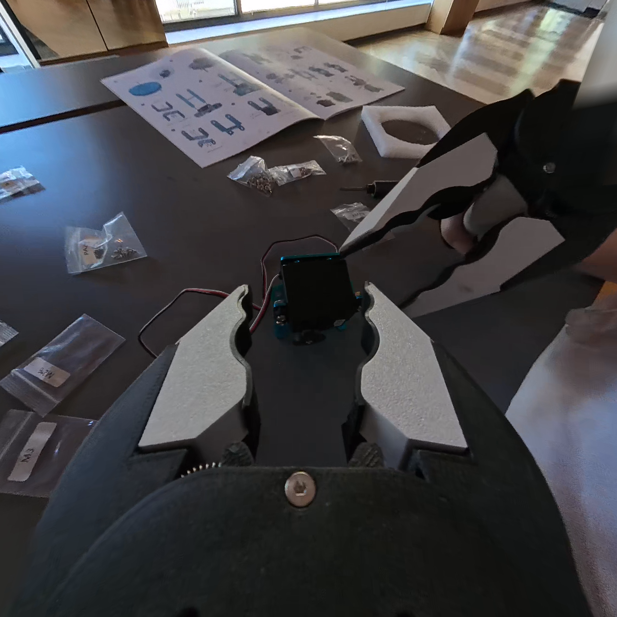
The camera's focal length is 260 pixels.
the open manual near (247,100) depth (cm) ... 38
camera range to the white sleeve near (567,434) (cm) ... 14
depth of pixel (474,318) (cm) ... 22
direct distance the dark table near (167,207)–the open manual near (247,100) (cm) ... 23
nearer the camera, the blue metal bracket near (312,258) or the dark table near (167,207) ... blue metal bracket
